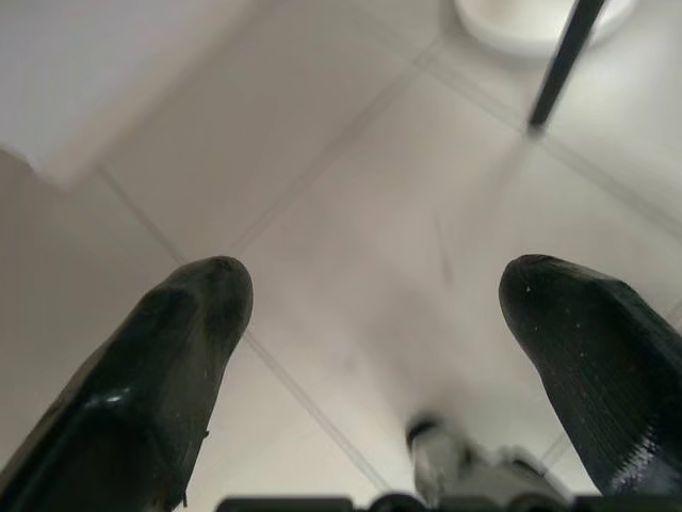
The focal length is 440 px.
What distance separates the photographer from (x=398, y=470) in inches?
22.56

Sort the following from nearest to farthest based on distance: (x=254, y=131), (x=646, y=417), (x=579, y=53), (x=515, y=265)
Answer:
(x=646, y=417)
(x=515, y=265)
(x=579, y=53)
(x=254, y=131)

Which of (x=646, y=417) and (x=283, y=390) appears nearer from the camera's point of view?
(x=646, y=417)

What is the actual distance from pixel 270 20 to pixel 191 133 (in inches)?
11.56

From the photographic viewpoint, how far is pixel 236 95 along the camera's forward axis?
2.833 ft

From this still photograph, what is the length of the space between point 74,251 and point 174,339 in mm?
919

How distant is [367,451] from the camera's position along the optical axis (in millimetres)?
593

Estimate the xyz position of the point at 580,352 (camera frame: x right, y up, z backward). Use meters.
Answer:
(0.040, -0.017, -0.074)

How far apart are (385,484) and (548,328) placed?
56.5cm

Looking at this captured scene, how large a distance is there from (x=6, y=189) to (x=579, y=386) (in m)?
1.116

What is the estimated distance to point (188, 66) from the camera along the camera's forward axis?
88.3cm

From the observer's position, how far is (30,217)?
871 mm

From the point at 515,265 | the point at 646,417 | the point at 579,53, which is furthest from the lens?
the point at 579,53

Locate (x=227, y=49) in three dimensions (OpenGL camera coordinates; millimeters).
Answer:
(-243, 426, -899)

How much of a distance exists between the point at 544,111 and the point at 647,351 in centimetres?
69.4

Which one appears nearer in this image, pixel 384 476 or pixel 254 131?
pixel 384 476

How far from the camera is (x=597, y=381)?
69 millimetres

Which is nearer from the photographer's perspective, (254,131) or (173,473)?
(173,473)

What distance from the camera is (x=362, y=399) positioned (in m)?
0.623

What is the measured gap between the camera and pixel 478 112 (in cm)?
75.9

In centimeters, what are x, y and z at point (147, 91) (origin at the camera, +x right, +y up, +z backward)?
(-39.2, 32.6, -86.1)

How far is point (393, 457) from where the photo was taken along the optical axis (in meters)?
0.581

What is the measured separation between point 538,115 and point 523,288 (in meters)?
0.686
